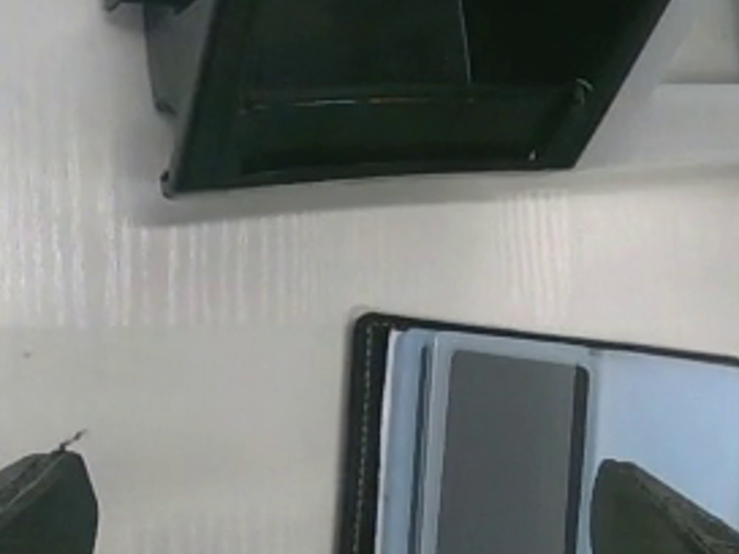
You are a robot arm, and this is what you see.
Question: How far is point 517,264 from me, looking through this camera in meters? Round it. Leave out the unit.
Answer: 0.33

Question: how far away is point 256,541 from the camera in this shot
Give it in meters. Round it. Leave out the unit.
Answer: 0.28

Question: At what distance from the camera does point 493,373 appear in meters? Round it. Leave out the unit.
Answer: 0.30

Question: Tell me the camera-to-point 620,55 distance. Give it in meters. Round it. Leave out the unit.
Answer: 0.28

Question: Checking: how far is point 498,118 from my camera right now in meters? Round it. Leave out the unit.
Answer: 0.28

